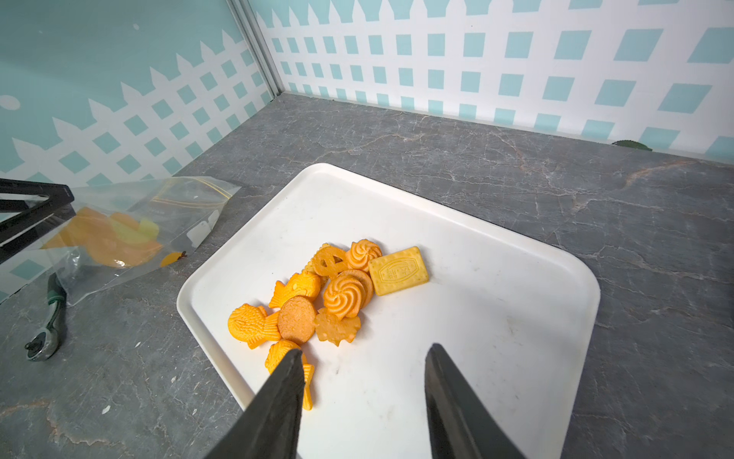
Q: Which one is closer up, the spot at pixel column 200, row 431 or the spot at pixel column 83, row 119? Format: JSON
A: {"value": "spot at pixel column 200, row 431"}
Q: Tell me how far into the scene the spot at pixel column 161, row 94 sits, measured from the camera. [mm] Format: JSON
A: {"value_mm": 549}
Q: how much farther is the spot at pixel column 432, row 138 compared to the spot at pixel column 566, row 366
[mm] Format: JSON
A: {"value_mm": 221}
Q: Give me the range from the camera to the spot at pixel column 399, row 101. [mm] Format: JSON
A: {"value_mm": 532}
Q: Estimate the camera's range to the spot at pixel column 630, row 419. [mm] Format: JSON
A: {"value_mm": 177}
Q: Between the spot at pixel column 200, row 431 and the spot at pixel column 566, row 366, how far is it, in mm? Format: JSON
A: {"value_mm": 316}
